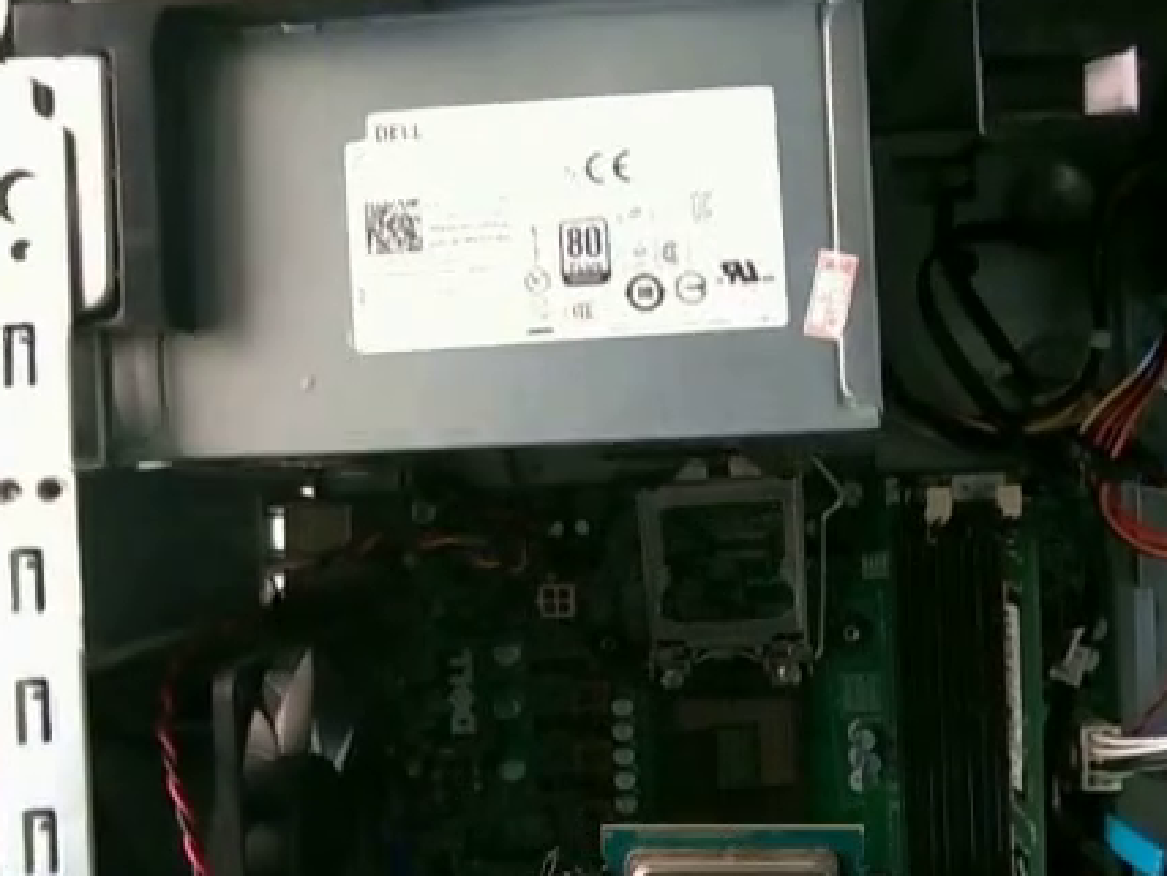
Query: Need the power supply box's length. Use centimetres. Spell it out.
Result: Thirteen centimetres.
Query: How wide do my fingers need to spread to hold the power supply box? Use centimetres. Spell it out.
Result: Eight centimetres.
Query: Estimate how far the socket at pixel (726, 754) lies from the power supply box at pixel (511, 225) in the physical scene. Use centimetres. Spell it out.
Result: Twenty centimetres.
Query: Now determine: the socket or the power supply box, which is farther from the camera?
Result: The socket.
